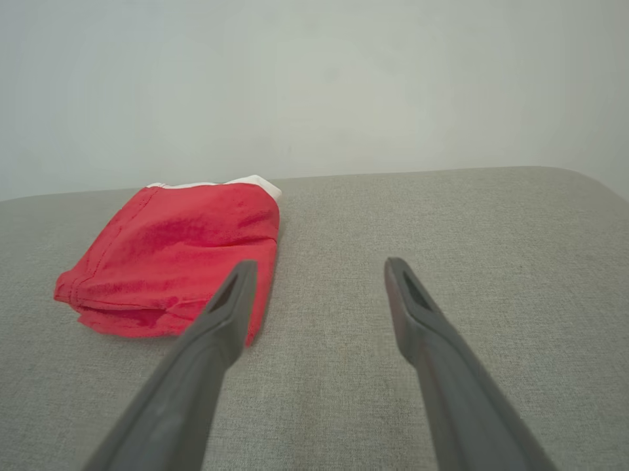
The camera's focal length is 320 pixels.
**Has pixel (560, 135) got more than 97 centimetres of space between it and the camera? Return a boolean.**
false

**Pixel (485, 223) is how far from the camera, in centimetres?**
Pixel (485, 223) sits about 33.2 centimetres away.

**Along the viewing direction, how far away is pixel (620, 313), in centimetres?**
The camera is 22.2 centimetres from pixel (620, 313).

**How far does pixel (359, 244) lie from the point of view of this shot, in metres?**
I'd say 0.321 metres.

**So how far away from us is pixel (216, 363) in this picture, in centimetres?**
Maybe 7.7 centimetres.

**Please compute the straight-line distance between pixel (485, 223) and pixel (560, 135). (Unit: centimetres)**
Straight line: 40.4 centimetres.

